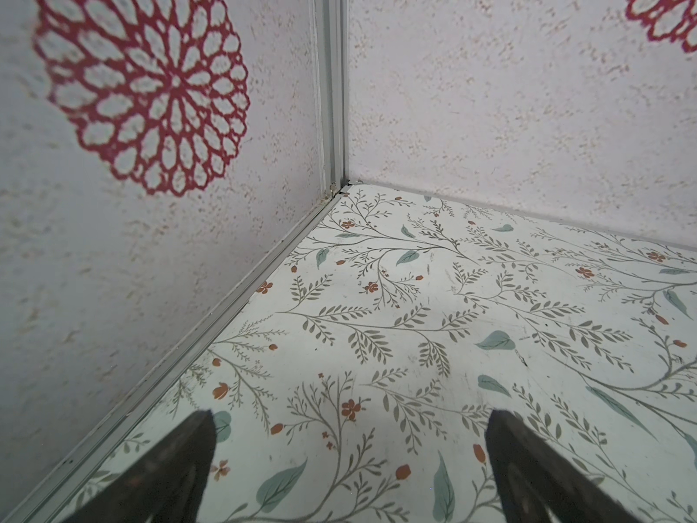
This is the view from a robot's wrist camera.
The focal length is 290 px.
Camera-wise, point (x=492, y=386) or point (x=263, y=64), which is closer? point (x=492, y=386)
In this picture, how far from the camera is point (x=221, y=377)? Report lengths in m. 0.225
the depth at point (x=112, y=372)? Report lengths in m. 0.249
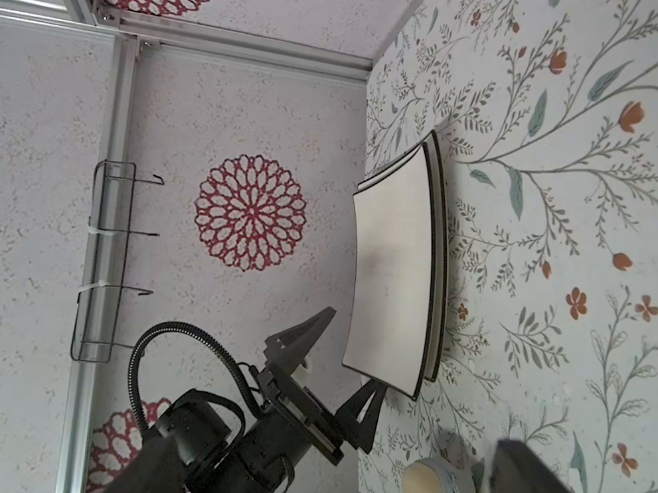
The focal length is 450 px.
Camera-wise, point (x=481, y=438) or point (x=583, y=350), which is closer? point (x=583, y=350)
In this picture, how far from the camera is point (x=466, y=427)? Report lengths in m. 0.378
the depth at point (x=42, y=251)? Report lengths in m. 0.603
